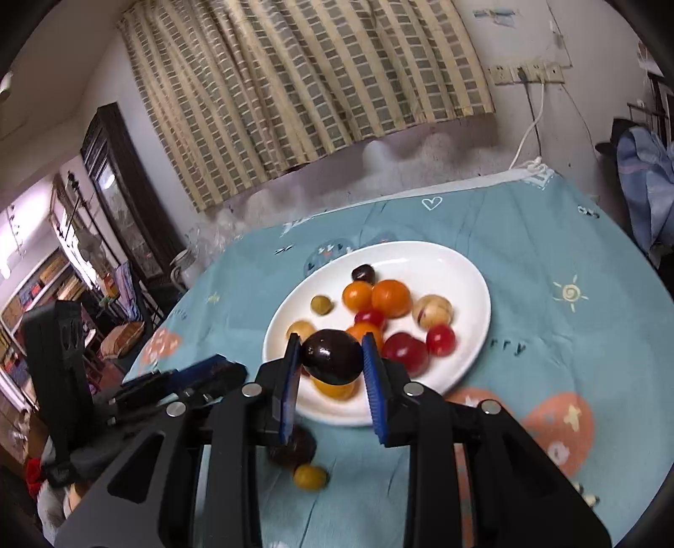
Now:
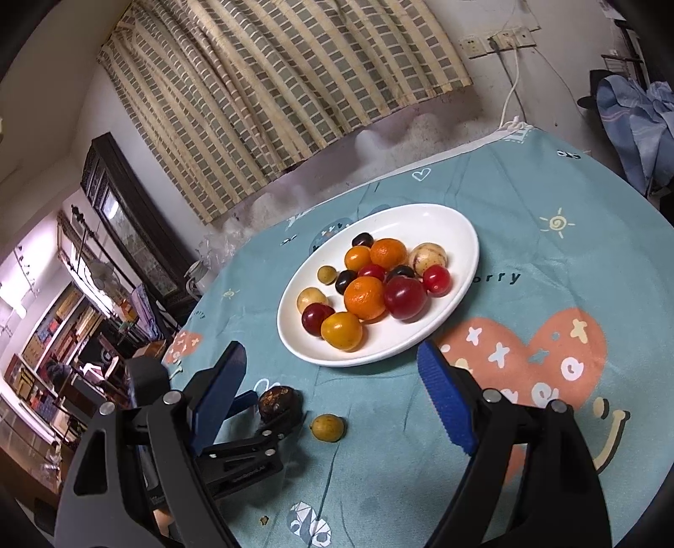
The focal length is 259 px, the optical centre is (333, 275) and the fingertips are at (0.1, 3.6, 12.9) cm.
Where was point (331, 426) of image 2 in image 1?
[312, 476]
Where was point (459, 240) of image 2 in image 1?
[470, 296]
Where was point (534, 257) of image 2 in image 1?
[542, 329]
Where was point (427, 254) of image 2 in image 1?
[435, 310]
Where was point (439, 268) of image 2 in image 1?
[445, 328]
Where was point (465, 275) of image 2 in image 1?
[473, 342]
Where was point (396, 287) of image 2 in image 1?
[398, 345]
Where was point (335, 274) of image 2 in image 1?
[329, 305]
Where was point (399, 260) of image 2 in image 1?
[401, 307]
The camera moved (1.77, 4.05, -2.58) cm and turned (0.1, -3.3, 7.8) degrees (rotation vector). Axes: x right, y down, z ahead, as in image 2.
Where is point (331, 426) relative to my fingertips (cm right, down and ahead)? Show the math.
Match in image 1: (312, 476)
Lens distortion: too large to triangulate
Estimated depth ≈ 18.3 cm
Right of the camera ≈ -0.2 cm
Down from the camera ≈ 12.1 cm
Offset = (right, down, depth) − fingertips = (-0.2, 12.1, 18.3) − (0.1, 3.6, 12.9) = (-0.3, 8.5, 5.4) cm
Between the fingers? no
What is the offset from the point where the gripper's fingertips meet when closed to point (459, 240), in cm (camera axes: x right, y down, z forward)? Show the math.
Match in image 1: (470, 296)
Lens distortion: too large to triangulate
Estimated depth ≈ 25.8 cm
Right of the camera ≈ 13.8 cm
Down from the camera ≈ -3.8 cm
Offset = (right, down, depth) − fingertips = (13.8, -3.8, 25.8) − (0.1, 3.6, 12.9) = (13.7, -7.4, 12.9) cm
Between the fingers? no
